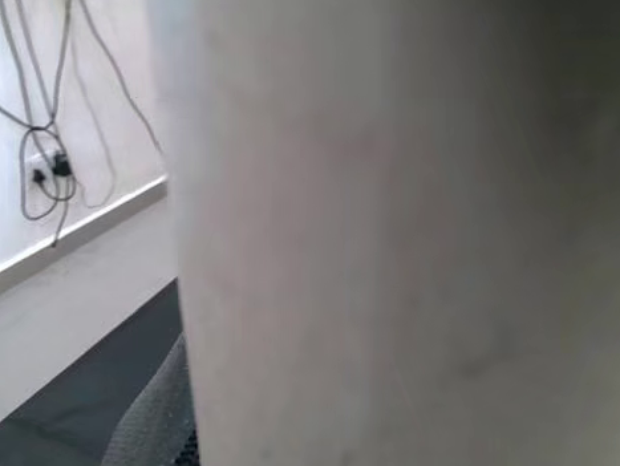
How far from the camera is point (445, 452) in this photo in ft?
0.173

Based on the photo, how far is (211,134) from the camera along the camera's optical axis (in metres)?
0.051

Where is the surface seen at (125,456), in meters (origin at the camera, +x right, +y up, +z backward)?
(-0.023, -0.028, -0.067)

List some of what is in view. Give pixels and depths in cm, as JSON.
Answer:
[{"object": "leg", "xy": [438, 247], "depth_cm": 4.6}]

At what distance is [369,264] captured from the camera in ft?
0.157

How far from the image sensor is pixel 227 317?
2.21 inches

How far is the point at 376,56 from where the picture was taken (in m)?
0.043

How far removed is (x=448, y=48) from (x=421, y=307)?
2.2cm

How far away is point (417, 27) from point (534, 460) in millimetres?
43

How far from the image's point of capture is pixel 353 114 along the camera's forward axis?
4.4 cm

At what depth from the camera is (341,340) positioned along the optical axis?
0.051 meters

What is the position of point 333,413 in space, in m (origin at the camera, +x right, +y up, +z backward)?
(0.002, -0.018, -0.054)

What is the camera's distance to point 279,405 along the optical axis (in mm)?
56
